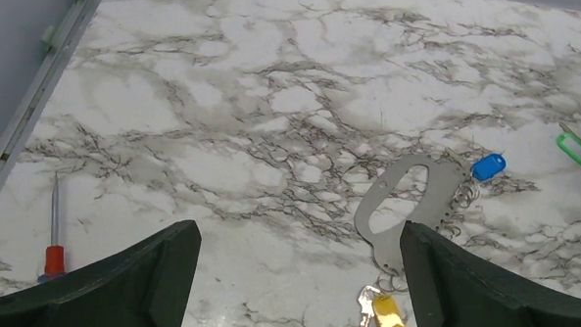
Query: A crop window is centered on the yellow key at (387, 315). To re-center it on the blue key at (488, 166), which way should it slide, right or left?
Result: right
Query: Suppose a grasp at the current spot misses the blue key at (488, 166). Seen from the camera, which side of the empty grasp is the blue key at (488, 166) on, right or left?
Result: right
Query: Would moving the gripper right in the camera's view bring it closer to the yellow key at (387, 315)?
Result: yes
